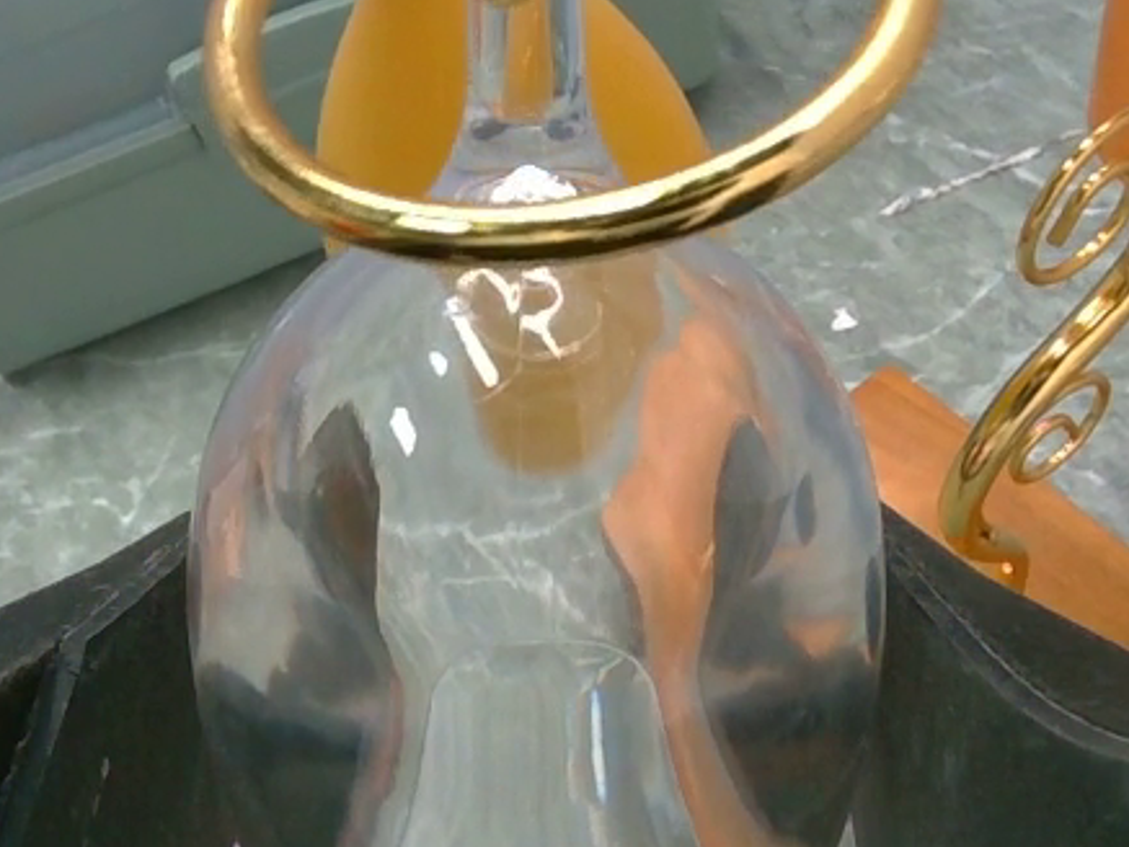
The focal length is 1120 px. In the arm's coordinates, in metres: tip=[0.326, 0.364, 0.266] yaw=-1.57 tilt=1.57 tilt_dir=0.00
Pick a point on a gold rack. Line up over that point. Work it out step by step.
Gold rack: at (435, 236)
Where the gripper would land: (553, 507)
Offset right in the image ~ 0.012 m, after correcting for the viewing angle (in raw pixels, the point is left of the landing spot)
Offset up in the image ~ -0.033 m, after correcting for the viewing angle (in raw pixels, the point is above the landing spot)
Image right, in the arm's axes = (cos(yaw), sin(yaw)) = (cos(-1.57), sin(-1.57)) = (0.001, -1.000)
Image up, in the arm's axes = (-sin(yaw), cos(yaw)) = (1.000, 0.001)
Move = offset right * image right + offset up * image up = 0.012 * (0.001, -1.000) + (-0.033) * (1.000, 0.001) = (-0.033, -0.012) m
New position = tip + move = (0.326, 0.364) + (-0.033, -0.012) = (0.293, 0.352) m
Length of the move = sqrt((-0.033)**2 + (-0.012)**2) = 0.035 m
Lined up already (within 0.02 m)? 0.035 >= 0.02, so no
